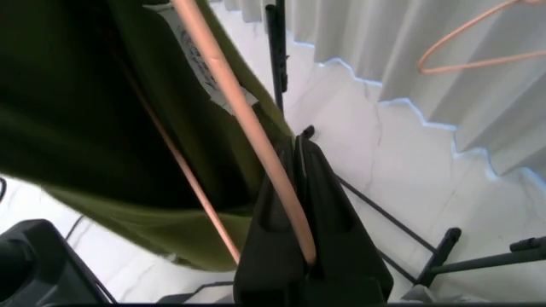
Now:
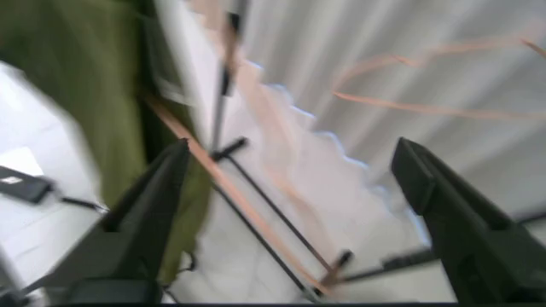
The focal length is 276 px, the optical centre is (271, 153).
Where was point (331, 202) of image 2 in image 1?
[422, 176]
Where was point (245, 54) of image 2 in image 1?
[292, 37]
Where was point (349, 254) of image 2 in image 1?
[458, 233]
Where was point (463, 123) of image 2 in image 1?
out of view
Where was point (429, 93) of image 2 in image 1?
[538, 20]
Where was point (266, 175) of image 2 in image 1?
[343, 160]
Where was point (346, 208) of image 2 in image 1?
[442, 180]
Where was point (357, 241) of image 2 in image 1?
[463, 216]
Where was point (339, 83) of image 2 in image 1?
[406, 41]
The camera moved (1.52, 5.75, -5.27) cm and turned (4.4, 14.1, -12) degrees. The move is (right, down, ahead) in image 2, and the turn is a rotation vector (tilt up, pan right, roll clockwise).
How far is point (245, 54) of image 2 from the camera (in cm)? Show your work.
Same point in image 1: (292, 37)
Lens distortion: small
Without the rotation = (292, 37) rotated by (-4.4, -14.1, 12) degrees = (245, 61)
Parallax in y = 61 - 54 = 7 px, too small to triangulate
Estimated depth ≈ 170.5 cm
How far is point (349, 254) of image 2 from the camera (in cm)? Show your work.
Same point in image 1: (458, 233)
Lens distortion: small
Without the rotation = (458, 233) rotated by (-4.4, -14.1, 12) degrees = (356, 273)
Parallax in y = 273 - 254 = 19 px
Pixels from centre = 273 - 153 = 120 px
Depth = (focal length * move down - pixels from centre * move ahead) / parallax = (276 * 5.75 - 120 * (-5.27)) / 19 = (1587 - (-632.4)) / 19 = 2219.4 / 19 = 116.8 cm
